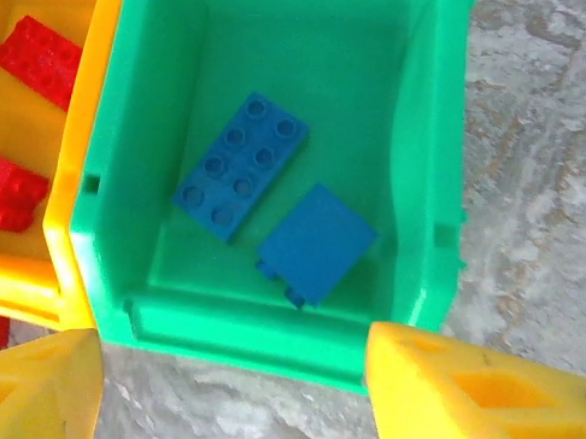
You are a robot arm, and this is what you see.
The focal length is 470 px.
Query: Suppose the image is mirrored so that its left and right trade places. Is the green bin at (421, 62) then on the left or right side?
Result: Left.
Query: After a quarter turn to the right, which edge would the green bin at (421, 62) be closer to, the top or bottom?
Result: Bottom.
